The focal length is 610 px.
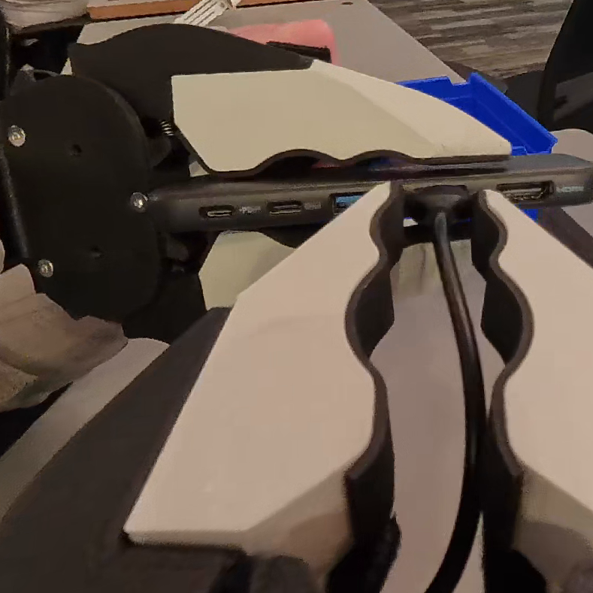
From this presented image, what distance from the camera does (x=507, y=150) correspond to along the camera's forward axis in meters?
0.145

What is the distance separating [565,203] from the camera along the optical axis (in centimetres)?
14.1

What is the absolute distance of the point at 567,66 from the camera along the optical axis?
1.168 metres

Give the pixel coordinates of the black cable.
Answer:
(472,375)

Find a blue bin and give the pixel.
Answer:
[497,109]

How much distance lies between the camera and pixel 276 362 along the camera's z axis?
88 millimetres

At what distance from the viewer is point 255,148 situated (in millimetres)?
167

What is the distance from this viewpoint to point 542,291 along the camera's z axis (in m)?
0.092

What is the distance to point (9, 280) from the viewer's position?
0.323 m

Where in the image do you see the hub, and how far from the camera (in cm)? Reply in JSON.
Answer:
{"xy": [319, 202], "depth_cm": 15.7}
